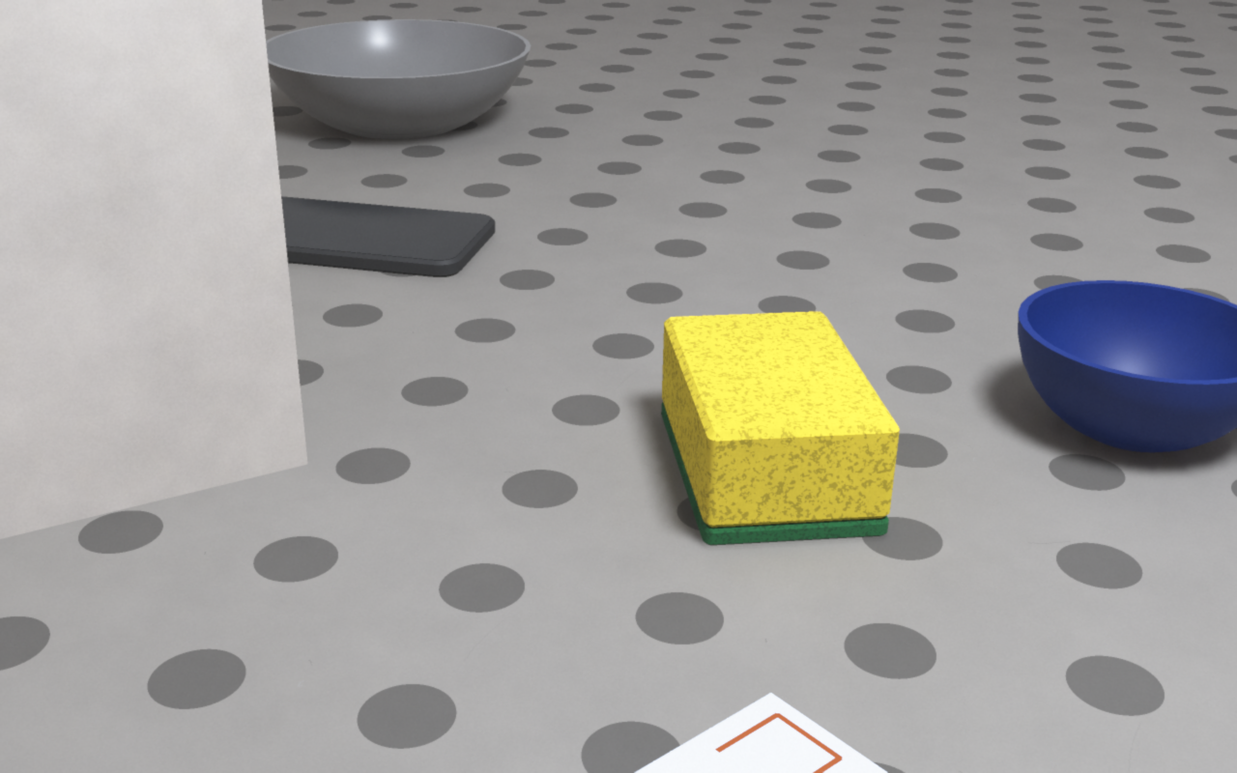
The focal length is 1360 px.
true distance the phone @ column 382, row 237 to the sponge @ column 775, row 429 (meters): 0.293
depth reading for the sponge @ column 775, row 429 (meters): 0.405
depth at the phone @ column 382, row 237 (meters): 0.638
the bowl @ column 1135, row 345 distance to camera (meters): 0.517
farther from viewpoint the surface at column 312, row 457 vs the surface at column 149, row 150: surface at column 312, row 457
greater camera distance (the surface at column 23, row 14, the surface at column 742, row 333): surface at column 742, row 333
